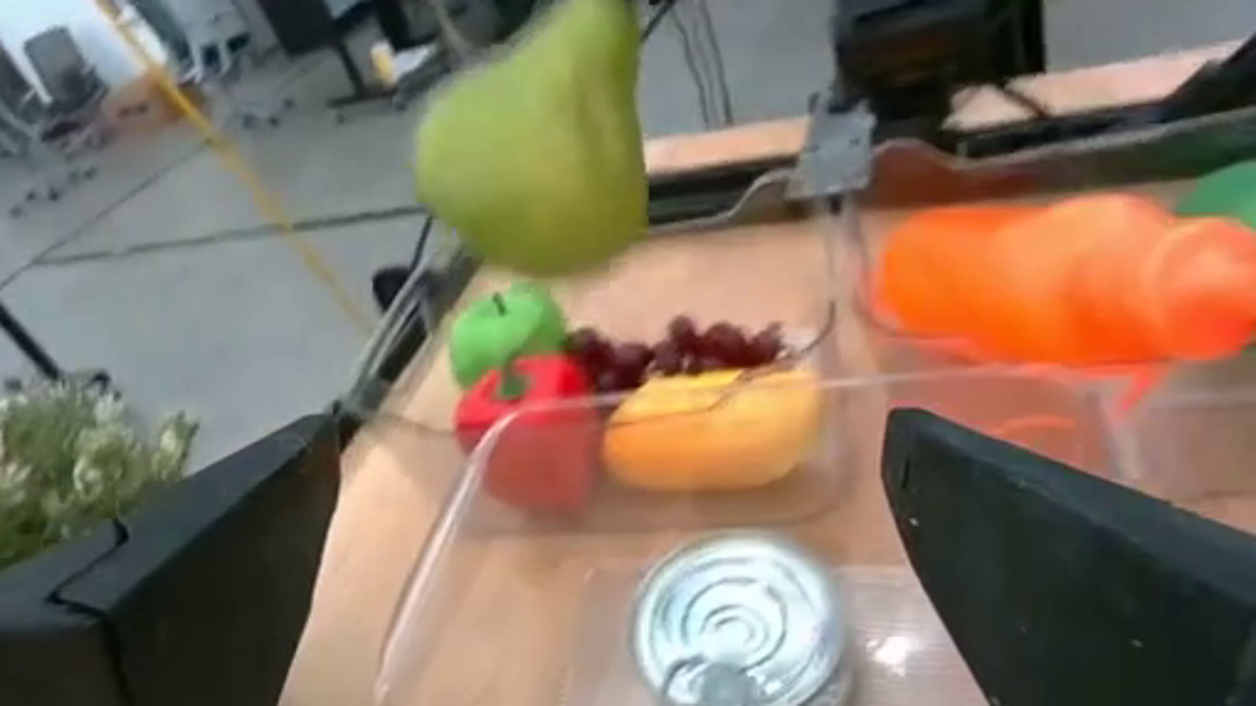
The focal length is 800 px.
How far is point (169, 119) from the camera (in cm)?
590.3
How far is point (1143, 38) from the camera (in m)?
2.005
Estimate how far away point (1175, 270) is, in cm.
26.8
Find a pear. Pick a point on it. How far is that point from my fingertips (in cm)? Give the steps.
Where the fingertips would meet: at (611, 439), depth ≈ 11.0 cm
Pear: at (536, 139), depth ≈ 25.2 cm
Forward = object depth - fingertip depth = 25.2 - 11.0 = 14.2 cm
Right of the fingertips ≈ -1.0 cm
Down from the fingertips ≈ -6.9 cm
Total distance = sqrt(forward^2 + right^2 + down^2) = sqrt(14.2^2 + (-1.0)^2 + (-6.9)^2) = 15.8 cm
